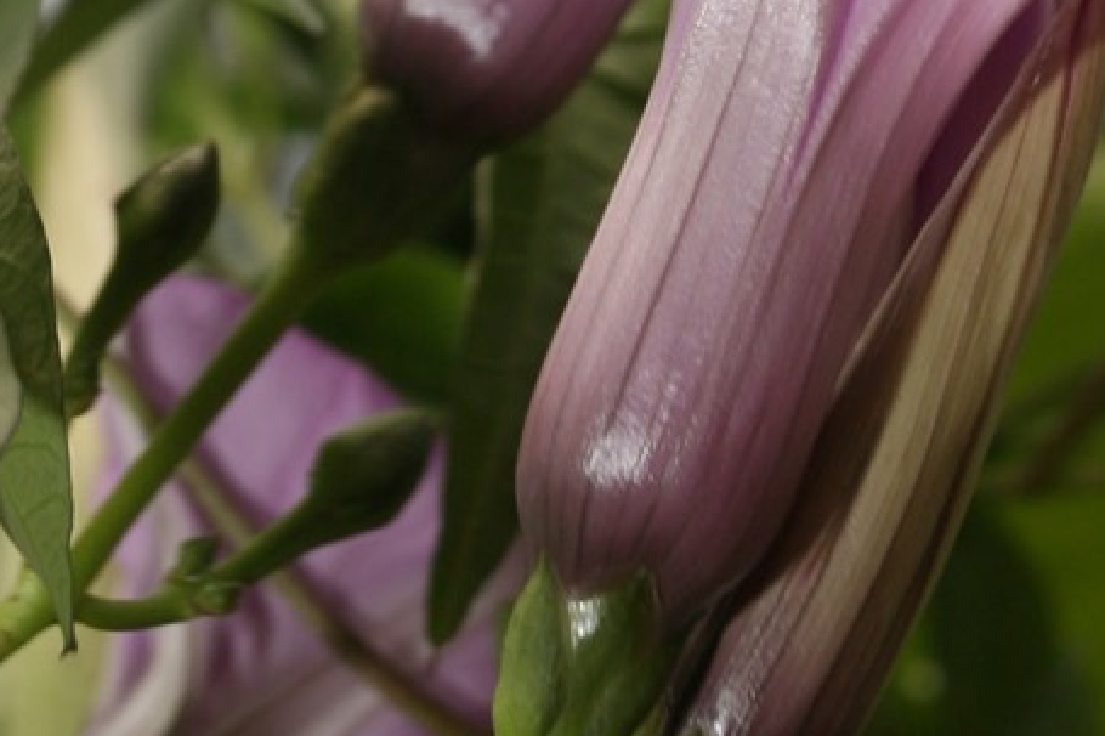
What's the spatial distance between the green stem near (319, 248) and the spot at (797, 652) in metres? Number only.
0.039

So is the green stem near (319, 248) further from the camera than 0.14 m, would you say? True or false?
True

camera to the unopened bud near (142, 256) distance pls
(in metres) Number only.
0.229

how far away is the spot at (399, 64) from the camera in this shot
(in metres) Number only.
0.238

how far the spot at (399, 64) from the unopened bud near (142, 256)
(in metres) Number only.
0.018

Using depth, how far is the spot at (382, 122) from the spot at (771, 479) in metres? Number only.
0.034

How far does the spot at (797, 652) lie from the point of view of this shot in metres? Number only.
0.208

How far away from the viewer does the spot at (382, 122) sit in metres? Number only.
0.236

